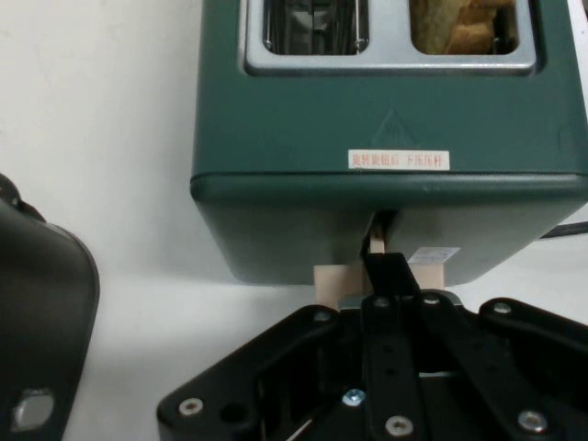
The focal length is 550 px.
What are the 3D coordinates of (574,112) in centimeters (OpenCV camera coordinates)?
(8.6, -3.3, 17.2)

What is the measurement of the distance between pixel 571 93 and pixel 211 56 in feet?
0.370

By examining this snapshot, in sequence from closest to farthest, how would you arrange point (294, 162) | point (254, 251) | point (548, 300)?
point (294, 162) → point (254, 251) → point (548, 300)

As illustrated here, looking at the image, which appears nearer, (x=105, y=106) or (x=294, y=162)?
(x=294, y=162)

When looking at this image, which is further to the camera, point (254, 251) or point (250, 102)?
point (254, 251)

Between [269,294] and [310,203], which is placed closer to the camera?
[310,203]

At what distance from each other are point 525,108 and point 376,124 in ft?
0.152

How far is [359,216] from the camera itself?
178mm

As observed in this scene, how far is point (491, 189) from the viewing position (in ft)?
0.546

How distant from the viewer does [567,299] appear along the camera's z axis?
310 millimetres

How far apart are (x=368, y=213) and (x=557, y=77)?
0.072 metres

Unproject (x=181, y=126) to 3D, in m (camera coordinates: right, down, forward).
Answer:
(-0.070, -0.058, 0.346)

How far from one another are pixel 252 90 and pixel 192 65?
0.204 meters

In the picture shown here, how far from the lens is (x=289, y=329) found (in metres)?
0.138

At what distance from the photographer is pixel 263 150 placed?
6.57 inches

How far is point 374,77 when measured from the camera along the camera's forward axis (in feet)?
0.568

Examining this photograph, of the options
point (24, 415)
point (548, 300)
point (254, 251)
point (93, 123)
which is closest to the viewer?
point (254, 251)

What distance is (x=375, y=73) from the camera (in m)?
0.173

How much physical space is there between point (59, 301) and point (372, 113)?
0.183 m

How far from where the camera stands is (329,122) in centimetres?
16.9

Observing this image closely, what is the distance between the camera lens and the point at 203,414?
107 millimetres

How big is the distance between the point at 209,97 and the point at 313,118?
3.3 cm

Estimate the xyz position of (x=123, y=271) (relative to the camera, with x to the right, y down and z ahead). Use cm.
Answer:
(-9.7, 3.0, 31.8)
